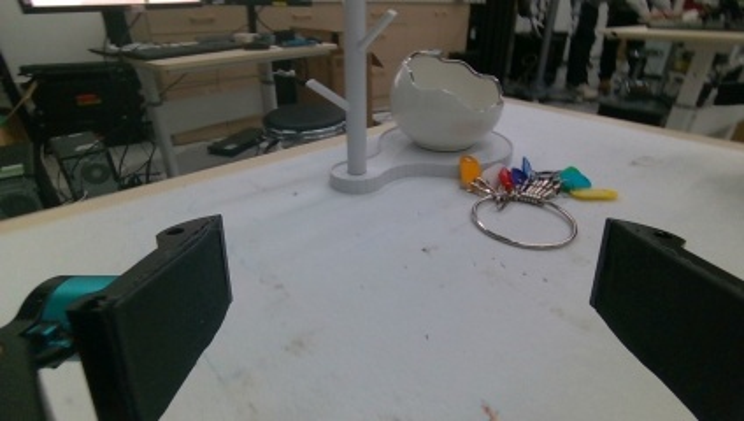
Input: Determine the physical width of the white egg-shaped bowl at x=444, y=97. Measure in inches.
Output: I'd estimate 4.8 in.
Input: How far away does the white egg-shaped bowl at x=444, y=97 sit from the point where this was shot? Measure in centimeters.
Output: It's roughly 39.7 cm from the lens.
